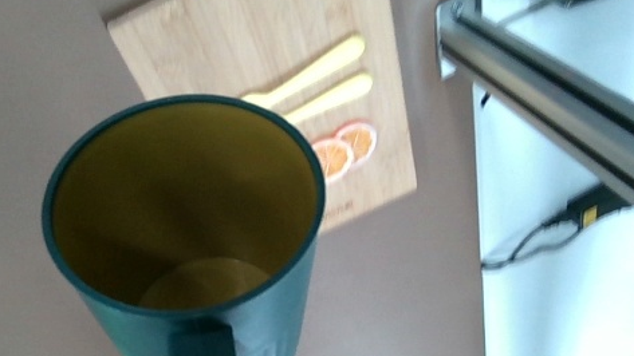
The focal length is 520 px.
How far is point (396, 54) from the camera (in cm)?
51.0
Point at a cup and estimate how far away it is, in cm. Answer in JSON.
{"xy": [184, 206], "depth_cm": 20.6}
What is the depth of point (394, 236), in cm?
71.6
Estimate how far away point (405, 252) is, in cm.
74.8
